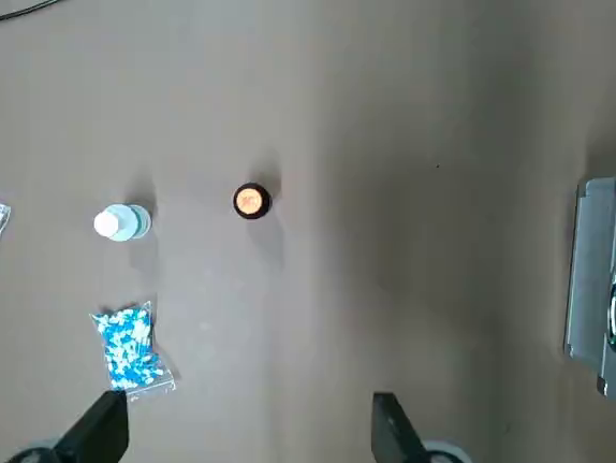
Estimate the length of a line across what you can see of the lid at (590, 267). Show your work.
Physical span ≈ 24.5 cm
Endpoints: (590, 179), (590, 367)
Span in the image = 367 − 179 = 188 px
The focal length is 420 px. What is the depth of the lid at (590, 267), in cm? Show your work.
Distance = focal length × physical span ÷ span in the image = 420 × 24.5 ÷ 188 = 54.7 cm
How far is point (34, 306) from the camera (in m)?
0.599
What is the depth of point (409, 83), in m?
0.549
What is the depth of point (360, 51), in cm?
54.5
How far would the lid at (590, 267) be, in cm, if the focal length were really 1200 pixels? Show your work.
Distance = focal length × physical span ÷ span in the image = 1200 × 24.5 ÷ 188 = 156.4 cm
